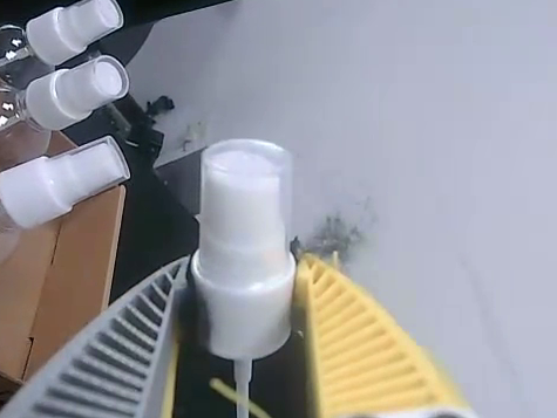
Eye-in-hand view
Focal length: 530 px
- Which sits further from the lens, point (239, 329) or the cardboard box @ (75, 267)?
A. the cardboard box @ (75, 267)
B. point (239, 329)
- A
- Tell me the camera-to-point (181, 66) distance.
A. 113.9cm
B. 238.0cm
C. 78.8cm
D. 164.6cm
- D
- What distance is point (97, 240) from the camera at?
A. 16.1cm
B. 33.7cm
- B
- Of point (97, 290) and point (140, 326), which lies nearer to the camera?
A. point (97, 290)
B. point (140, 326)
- B
